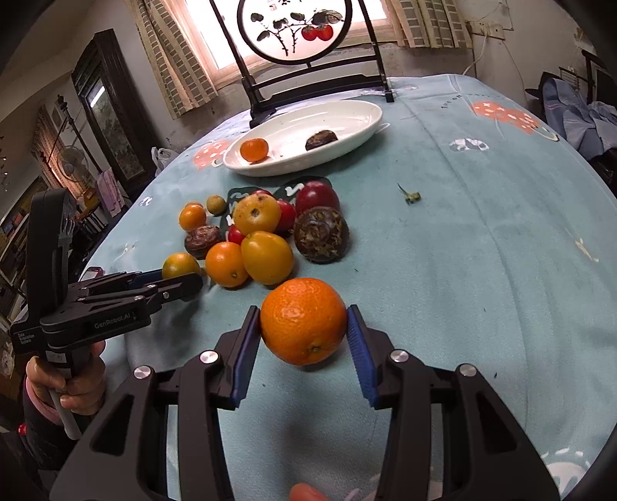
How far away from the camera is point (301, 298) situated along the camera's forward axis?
0.362ft

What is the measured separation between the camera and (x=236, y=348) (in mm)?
85

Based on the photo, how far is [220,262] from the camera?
177mm

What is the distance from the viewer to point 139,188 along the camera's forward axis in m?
1.502

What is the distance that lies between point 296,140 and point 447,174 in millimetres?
251

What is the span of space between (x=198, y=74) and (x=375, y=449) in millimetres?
1487

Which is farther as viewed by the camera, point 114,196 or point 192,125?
point 114,196

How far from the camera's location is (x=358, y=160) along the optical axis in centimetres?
26.9

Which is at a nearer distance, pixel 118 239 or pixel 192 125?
pixel 118 239

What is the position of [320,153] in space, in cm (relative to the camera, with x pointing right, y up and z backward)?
(1.6, 10.7, -24.3)

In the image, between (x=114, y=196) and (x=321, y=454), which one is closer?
(x=321, y=454)

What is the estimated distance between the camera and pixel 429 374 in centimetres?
6.5

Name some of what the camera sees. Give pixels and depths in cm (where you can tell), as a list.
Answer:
- orange tangerine (304, 320): 10.5 cm
- small green scrap (410, 196): 19.1 cm
- black-framed round screen (294, 30)

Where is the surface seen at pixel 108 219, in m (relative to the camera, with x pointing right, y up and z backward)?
(-1.861, 0.305, -1.644)

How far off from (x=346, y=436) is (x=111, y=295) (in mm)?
168

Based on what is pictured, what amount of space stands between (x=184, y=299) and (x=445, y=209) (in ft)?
0.815

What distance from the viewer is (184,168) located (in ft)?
1.558

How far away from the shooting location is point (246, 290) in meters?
0.185
